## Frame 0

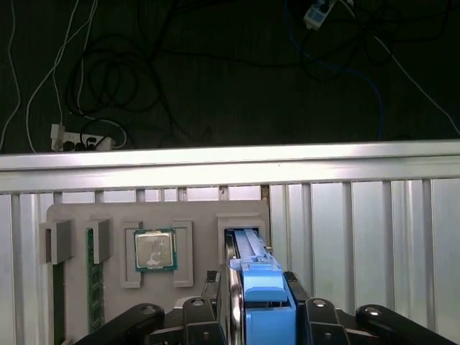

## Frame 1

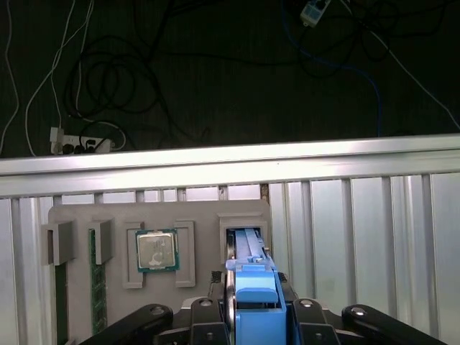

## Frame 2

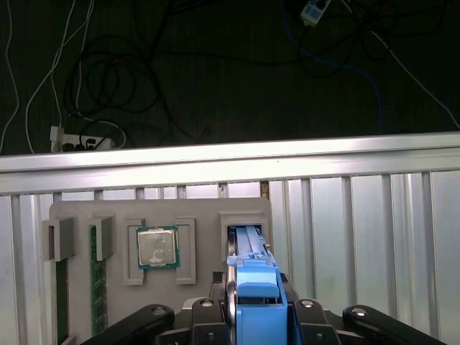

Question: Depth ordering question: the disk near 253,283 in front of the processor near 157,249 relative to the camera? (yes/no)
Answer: Yes.

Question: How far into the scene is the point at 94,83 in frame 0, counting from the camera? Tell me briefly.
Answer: Around 109.5cm.

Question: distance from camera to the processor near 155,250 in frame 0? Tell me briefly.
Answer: Somewhere near 25.1cm.

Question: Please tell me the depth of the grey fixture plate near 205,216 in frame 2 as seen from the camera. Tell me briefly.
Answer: 26.5cm or so.

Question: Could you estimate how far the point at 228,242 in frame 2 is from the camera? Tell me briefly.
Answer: The depth is 21.7cm.

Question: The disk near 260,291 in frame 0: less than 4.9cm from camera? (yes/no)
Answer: No.

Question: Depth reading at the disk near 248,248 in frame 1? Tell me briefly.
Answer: Roughly 17.4cm from the viewpoint.

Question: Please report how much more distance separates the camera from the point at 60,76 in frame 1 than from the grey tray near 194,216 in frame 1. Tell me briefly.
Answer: About 83.2cm.

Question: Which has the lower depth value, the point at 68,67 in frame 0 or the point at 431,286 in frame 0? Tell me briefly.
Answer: The point at 431,286 in frame 0, it seems.

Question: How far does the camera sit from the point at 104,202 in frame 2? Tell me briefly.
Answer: About 26.5cm from the camera.

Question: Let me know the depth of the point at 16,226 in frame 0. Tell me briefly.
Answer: About 26.8cm from the camera.

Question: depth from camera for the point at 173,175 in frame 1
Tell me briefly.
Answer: About 27.3cm.

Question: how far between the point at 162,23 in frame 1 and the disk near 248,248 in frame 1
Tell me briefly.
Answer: Just about 115.2cm.

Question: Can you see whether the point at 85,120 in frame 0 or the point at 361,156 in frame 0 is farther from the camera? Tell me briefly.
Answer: The point at 85,120 in frame 0, I'd say.

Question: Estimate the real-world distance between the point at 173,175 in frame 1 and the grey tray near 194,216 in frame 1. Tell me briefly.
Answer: About 4.5cm, straight-line.

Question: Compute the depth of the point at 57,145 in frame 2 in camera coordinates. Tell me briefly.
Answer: Looks like 105.5cm.

